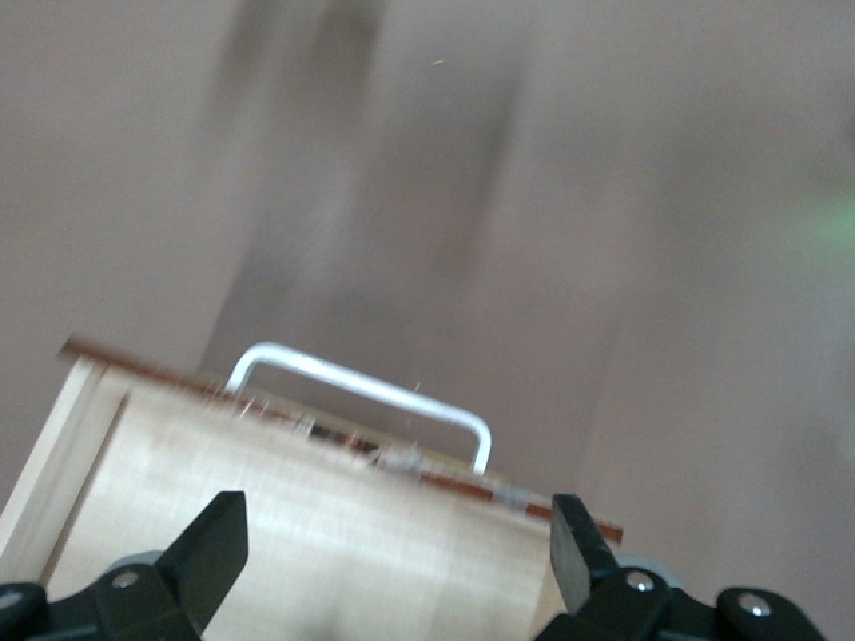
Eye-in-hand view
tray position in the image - (307,513)
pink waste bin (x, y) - Not in frame
